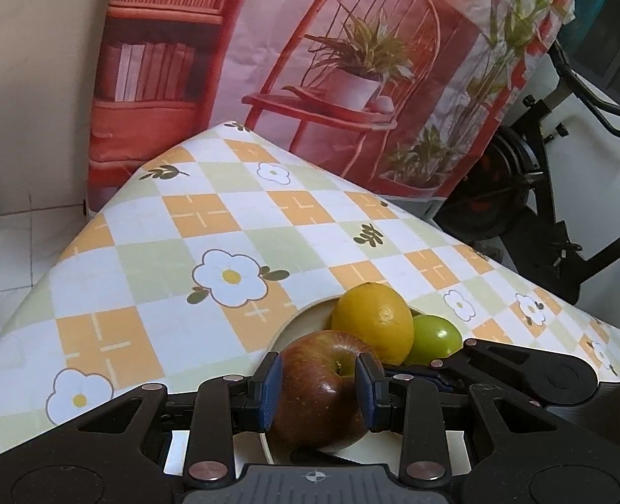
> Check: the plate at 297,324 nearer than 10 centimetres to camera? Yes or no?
No.
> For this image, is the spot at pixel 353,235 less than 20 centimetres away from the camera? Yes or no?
No.
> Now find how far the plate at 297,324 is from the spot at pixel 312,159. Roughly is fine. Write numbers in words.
Seventy centimetres.
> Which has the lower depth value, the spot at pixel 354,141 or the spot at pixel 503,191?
The spot at pixel 354,141.
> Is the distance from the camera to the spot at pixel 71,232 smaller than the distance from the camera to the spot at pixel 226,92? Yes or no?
No.
